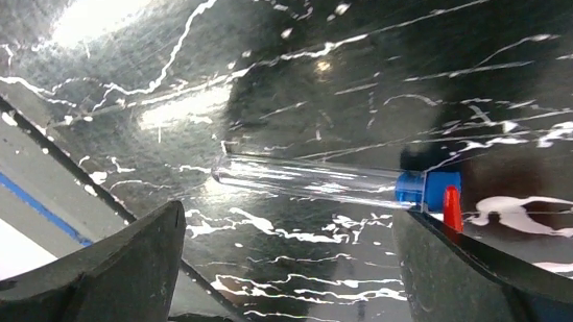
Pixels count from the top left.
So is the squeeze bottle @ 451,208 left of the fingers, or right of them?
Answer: right
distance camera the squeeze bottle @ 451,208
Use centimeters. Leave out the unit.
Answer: 12.0
